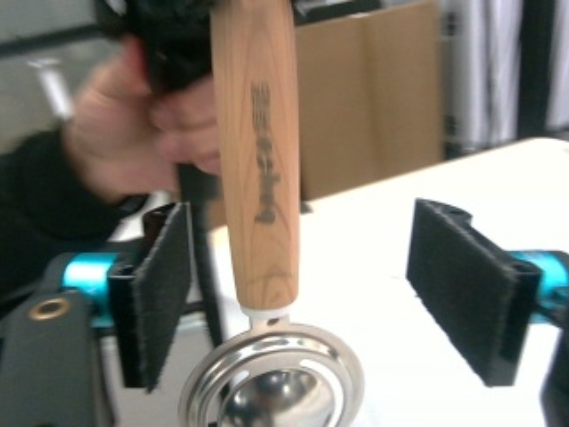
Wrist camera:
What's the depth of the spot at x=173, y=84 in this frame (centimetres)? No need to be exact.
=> 20 centimetres.
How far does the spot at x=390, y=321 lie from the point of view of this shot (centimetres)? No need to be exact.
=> 32 centimetres.
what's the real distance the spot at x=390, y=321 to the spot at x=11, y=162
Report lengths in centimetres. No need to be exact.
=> 31 centimetres.
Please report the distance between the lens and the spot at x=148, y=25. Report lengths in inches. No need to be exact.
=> 6 inches.
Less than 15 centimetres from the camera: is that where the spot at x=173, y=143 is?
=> Nope.
